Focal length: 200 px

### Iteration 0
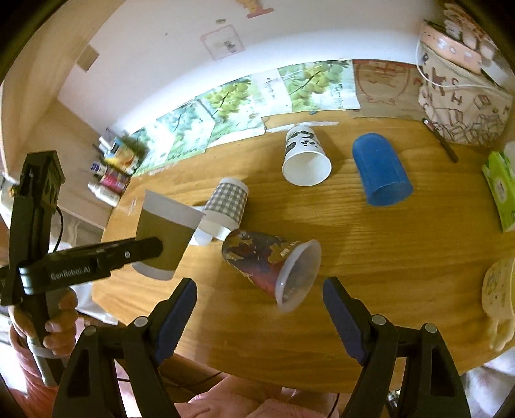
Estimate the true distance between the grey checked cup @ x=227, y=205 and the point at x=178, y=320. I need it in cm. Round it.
21


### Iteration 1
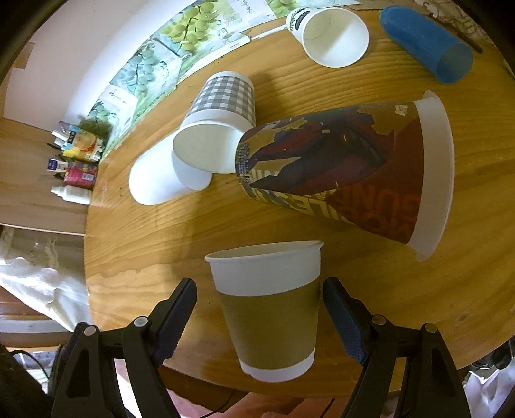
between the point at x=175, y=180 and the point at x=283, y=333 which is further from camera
point at x=175, y=180

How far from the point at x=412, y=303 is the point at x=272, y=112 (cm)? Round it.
21


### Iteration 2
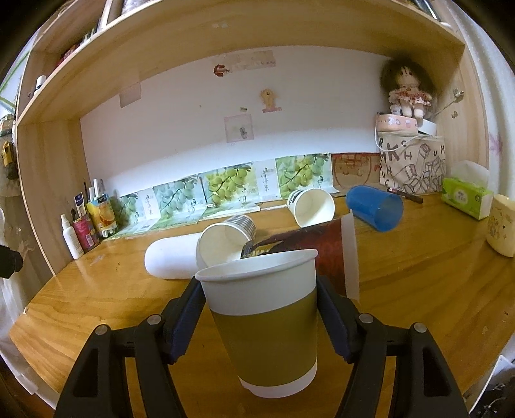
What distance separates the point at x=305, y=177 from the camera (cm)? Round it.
52

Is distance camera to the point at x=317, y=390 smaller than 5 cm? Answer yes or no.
No.

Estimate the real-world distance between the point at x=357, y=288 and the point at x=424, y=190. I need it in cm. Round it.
46


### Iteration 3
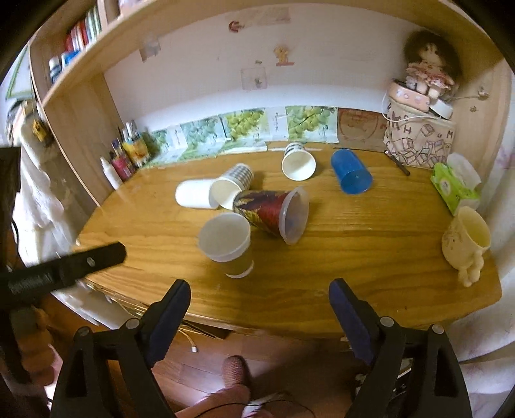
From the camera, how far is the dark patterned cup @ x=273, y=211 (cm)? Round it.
28

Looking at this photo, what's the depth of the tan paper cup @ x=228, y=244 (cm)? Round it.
24

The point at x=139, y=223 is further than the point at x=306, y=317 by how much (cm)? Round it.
18

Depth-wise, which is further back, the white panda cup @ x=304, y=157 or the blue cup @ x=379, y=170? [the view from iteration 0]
white panda cup

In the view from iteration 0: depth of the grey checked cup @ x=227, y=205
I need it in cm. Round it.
28

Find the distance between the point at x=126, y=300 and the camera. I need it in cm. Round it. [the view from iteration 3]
32

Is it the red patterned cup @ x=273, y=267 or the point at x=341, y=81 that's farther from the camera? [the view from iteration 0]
point at x=341, y=81

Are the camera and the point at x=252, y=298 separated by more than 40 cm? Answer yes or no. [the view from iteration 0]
No.

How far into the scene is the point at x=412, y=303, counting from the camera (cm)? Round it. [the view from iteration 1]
10

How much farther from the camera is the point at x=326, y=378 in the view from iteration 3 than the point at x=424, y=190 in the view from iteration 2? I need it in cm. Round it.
29

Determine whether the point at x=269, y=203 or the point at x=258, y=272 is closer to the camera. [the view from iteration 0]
point at x=258, y=272

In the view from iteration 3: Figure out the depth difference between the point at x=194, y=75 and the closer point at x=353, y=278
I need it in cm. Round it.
18

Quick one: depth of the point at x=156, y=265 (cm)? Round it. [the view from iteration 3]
34

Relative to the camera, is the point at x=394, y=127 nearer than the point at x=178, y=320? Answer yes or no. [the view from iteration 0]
No.

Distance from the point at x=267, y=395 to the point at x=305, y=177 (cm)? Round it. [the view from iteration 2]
51

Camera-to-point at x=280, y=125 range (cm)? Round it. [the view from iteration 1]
10

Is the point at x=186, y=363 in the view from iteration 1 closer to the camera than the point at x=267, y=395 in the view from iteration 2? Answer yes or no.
No.

